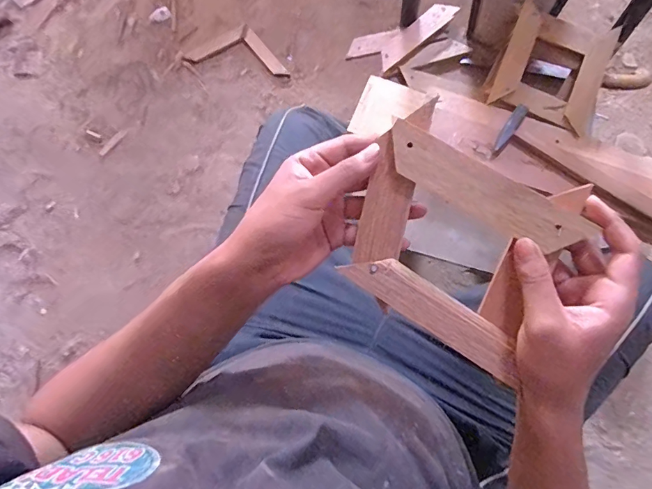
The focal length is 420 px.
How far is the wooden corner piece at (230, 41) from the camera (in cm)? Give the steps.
Endpoints: (182, 56), (290, 73)
Physical size ≈ 31.4 cm
Apparent size = √((290 − 182)² + (73 − 56)²) = 109 px
Distance = focal length × physical size / apparent size = 420 × 31.4 / 109 = 121.0 cm
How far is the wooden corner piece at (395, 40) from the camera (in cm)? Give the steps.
Endpoints: (346, 58), (459, 9)
Physical size ≈ 21.4 cm
Apparent size = √((459 − 346)² + (58 − 9)²) = 123 px
Distance = focal length × physical size / apparent size = 420 × 21.4 / 123 = 73.1 cm
